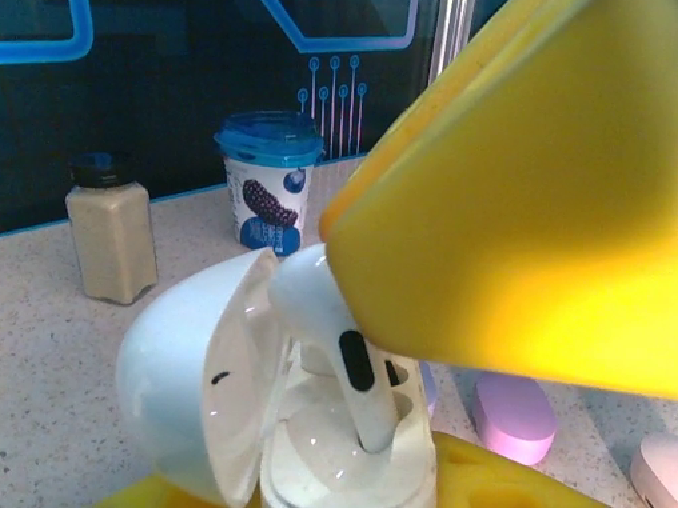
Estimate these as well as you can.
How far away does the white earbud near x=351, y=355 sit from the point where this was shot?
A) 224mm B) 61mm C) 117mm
B
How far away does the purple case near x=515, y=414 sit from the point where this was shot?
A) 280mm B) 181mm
A
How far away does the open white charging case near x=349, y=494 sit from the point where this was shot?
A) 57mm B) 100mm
A
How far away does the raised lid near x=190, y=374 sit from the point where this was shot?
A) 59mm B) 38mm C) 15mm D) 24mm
A
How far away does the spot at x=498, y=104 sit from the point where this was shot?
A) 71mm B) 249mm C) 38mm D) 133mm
C
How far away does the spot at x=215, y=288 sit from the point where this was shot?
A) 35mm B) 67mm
B
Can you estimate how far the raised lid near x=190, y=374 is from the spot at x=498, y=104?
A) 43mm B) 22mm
A
